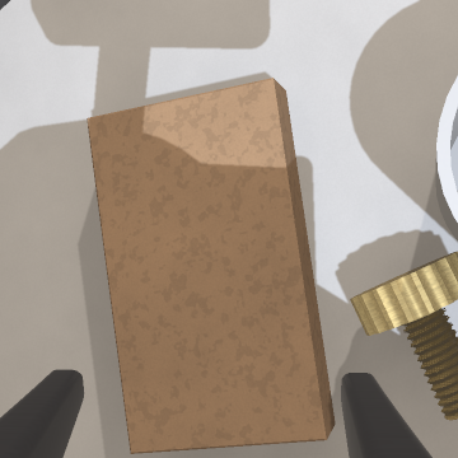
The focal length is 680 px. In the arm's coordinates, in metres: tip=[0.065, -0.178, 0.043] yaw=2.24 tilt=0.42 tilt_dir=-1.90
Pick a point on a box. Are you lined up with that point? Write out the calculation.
Box: at (210, 272)
Spot straight below the gripper: (321, 314)
Error right in the picture ≈ -0.036 m
Error up in the picture ≈ 0.016 m
Picture right, in the arm's axes = (cos(yaw), sin(yaw)) = (cos(2.24), sin(2.24)) = (-0.620, 0.784)
Picture up, in the arm's axes = (-sin(yaw), cos(yaw)) = (-0.784, -0.620)
Move = error right × picture right + error up × picture up = -0.036 × (-0.620, 0.784) + 0.016 × (-0.784, -0.620) = (0.010, -0.038) m
New position = tip + move = (0.065, -0.178) + (0.010, -0.038) = (0.075, -0.216) m
Length of the move = √(0.010² + (-0.038)²) = 0.039 m
Lined up (within 0.02 m)? 0.039 ≥ 0.02, so no
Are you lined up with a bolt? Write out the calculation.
Bolt: at (429, 328)
Spot straight below the gripper: (321, 314)
Error right in the picture ≈ 0.039 m
Error up in the picture ≈ -0.001 m
Picture right, in the arm's axes = (cos(yaw), sin(yaw)) = (cos(2.24), sin(2.24)) = (-0.620, 0.784)
Picture up, in the arm's axes = (-sin(yaw), cos(yaw)) = (-0.784, -0.620)
Move = error right × picture right + error up × picture up = 0.039 × (-0.620, 0.784) + (-0.001) × (-0.784, -0.620) = (-0.023, 0.031) m
New position = tip + move = (0.065, -0.178) + (-0.023, 0.031) = (0.042, -0.147) m
Length of the move = √((-0.023)² + 0.031²) = 0.039 m
Lined up (within 0.02 m)? 0.039 ≥ 0.02, so no
